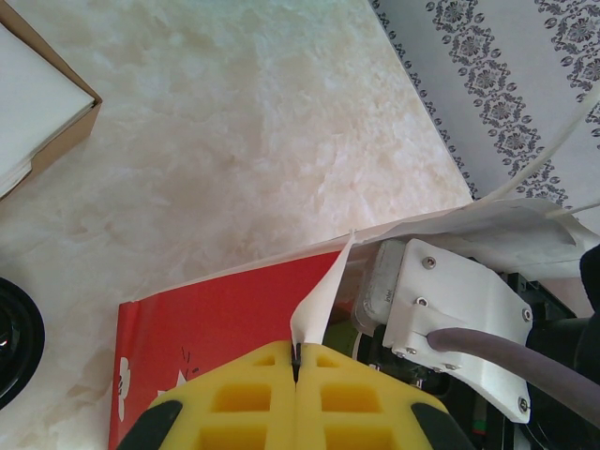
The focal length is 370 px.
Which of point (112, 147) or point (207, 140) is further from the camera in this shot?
point (207, 140)

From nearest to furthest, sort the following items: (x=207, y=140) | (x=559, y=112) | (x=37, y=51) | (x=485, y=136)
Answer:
1. (x=37, y=51)
2. (x=207, y=140)
3. (x=559, y=112)
4. (x=485, y=136)

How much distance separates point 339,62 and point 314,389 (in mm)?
508

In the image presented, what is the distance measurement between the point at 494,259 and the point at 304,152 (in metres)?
0.284

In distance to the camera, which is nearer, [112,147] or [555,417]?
[555,417]

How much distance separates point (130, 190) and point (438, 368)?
270 millimetres

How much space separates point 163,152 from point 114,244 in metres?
0.093

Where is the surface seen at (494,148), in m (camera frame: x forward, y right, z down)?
(0.658, 0.361, -0.143)

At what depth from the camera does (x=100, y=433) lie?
264 millimetres

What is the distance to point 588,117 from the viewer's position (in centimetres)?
55.1

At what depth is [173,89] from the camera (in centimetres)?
35.0

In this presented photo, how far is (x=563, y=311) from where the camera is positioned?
196 millimetres

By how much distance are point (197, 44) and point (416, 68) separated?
44.6 cm

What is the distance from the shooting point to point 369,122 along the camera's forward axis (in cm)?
51.6

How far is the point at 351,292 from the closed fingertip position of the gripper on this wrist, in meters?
0.095

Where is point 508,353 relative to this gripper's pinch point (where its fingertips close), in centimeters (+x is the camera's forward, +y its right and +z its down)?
(0.1, 5.5, -0.2)

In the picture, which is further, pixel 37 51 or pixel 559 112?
pixel 559 112

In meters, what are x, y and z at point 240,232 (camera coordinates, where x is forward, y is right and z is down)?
(0.363, -0.052, 0.004)

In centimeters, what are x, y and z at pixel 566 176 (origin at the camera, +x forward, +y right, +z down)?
(61.0, 45.7, -8.6)

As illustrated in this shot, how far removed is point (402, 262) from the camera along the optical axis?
0.521 feet

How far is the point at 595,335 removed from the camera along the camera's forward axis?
0.084 metres

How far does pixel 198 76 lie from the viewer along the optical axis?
1.210 ft

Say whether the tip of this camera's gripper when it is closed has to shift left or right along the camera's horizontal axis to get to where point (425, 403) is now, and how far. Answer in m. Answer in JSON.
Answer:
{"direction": "right", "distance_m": 0.022}

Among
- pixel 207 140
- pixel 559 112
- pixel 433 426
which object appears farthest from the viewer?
pixel 559 112

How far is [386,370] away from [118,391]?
0.202 metres

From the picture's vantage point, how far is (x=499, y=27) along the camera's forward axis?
55.8cm

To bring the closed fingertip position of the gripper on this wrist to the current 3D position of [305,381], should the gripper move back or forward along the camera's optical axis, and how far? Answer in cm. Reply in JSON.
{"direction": "back", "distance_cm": 2.2}
